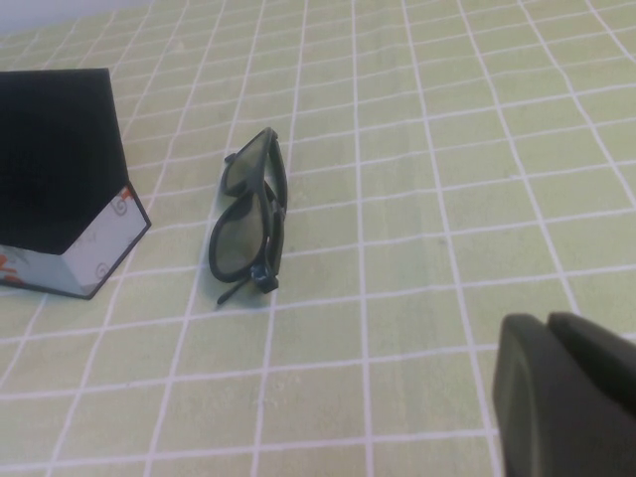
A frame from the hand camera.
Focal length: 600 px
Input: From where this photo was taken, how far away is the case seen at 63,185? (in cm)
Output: Around 38.3 centimeters.
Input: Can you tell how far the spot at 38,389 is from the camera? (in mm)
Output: Around 320 millimeters.
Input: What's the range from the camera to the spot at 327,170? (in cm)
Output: Around 41.6 centimeters.
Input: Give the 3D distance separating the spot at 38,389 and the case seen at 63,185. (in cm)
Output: Around 13.1 centimeters.
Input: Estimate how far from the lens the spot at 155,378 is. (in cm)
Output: Around 30.8 centimeters.
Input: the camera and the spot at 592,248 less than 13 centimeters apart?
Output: No.
